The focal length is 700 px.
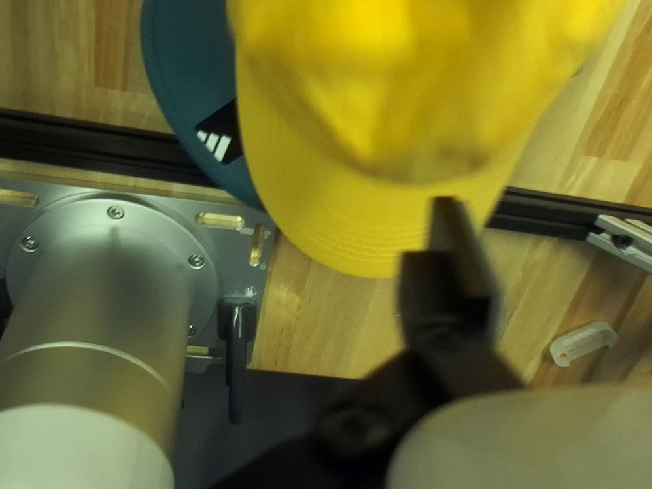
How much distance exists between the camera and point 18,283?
41.0 cm

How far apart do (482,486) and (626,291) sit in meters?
0.460

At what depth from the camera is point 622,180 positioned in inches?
16.97

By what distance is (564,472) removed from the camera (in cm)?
6.9

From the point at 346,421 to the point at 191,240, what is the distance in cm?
31.7

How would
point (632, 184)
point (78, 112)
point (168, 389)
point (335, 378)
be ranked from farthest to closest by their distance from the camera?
1. point (335, 378)
2. point (632, 184)
3. point (78, 112)
4. point (168, 389)

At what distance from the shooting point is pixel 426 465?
7.1 cm

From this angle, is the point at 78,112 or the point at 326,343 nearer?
the point at 78,112

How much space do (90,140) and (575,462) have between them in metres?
0.348

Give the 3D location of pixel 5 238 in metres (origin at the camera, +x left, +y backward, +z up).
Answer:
(0.189, -0.400, 0.004)

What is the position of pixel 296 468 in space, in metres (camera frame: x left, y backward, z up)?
(0.004, -0.095, -0.031)

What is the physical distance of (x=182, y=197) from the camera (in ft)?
1.306

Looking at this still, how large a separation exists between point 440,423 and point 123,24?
323mm

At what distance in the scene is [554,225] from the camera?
436 mm

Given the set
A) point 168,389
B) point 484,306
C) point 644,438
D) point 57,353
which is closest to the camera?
point 644,438

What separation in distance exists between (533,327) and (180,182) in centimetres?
26.9

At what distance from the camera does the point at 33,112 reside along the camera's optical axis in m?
0.369

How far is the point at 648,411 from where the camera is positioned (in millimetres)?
76

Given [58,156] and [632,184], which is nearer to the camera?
[58,156]

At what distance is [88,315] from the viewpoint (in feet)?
1.018

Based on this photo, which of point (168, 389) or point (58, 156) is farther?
point (58, 156)

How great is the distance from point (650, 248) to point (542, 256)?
2.50 inches

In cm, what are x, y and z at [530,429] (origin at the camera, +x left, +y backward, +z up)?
(-2.2, -7.4, -2.0)
